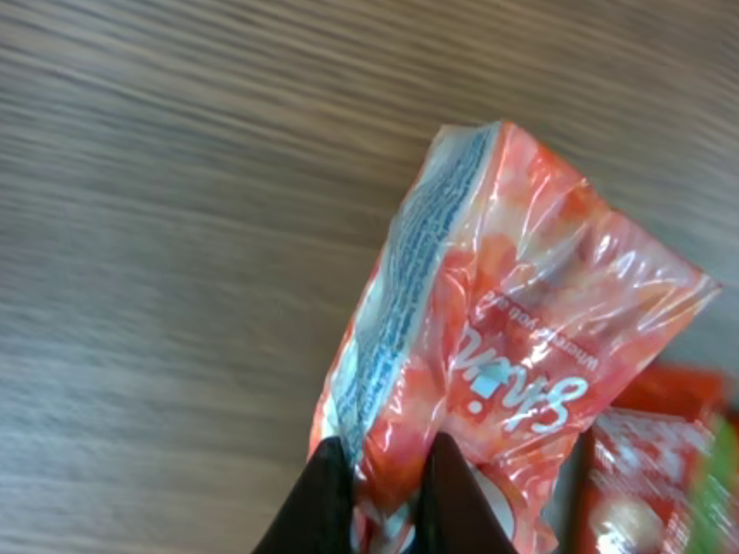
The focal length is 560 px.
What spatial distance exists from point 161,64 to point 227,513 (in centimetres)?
12.1

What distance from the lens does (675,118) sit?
0.466ft

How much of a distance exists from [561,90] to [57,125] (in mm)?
119

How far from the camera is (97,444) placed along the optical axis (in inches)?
5.98

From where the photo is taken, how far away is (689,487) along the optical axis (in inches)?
6.21

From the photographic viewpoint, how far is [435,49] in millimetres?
132

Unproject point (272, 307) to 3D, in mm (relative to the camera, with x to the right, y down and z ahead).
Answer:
(-25, 8, 146)

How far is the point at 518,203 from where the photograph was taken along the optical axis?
10.0cm

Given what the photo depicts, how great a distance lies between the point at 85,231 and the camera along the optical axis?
13.6cm

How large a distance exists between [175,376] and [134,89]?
7.1 centimetres

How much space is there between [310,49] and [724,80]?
10.6 centimetres

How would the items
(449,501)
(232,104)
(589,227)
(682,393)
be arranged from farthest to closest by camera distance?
(682,393) → (232,104) → (589,227) → (449,501)

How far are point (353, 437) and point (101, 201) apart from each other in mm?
88

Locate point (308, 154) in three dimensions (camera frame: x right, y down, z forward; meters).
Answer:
(-0.014, -0.029, 0.136)

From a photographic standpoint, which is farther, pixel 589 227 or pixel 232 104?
pixel 232 104

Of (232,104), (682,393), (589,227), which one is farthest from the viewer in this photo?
(682,393)

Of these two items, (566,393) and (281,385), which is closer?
(566,393)

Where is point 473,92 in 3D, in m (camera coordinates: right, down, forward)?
(0.025, -0.045, 0.136)

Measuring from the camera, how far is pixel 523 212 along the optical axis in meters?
0.101

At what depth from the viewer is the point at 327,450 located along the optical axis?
8.6 cm

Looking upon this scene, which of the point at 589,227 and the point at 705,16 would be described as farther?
the point at 705,16

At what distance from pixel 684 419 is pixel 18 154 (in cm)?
18.2

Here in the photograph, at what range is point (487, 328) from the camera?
104mm
